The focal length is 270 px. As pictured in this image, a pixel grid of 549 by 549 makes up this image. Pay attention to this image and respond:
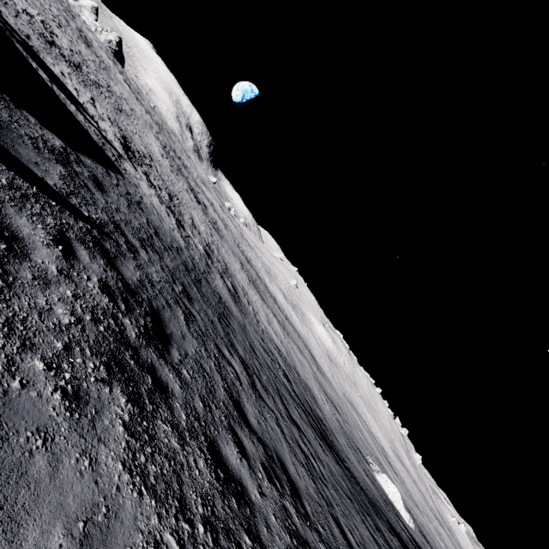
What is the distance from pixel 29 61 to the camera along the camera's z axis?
12031mm

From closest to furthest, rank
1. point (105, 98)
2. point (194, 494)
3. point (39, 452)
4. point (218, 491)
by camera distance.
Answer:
point (39, 452) < point (194, 494) < point (218, 491) < point (105, 98)

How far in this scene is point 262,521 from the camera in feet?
11.9

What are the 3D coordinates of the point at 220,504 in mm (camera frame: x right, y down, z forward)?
(-605, 2560, 3051)

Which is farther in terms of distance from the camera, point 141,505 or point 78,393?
point 78,393

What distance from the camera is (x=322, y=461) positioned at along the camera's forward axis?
33.1 ft

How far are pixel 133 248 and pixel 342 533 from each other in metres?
8.47

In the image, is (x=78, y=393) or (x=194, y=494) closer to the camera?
(x=78, y=393)

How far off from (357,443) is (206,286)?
3073 centimetres

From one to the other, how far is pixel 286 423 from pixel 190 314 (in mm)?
4940

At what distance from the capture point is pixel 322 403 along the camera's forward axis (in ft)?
91.2

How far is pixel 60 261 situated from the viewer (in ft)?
11.5

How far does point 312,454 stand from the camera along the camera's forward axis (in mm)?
9414

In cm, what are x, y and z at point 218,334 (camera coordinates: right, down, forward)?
(-183, 195, 896)

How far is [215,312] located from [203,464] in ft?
26.8

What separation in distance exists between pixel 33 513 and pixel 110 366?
60.8 inches

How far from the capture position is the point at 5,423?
170 centimetres

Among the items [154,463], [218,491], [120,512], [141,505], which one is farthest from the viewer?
[218,491]

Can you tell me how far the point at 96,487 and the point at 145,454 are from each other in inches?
25.9

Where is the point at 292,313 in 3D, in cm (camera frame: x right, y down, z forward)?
(456, 965, 6788)

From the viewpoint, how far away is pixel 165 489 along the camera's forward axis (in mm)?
2498

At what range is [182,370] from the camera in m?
4.57

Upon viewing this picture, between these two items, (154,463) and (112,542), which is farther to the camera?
(154,463)
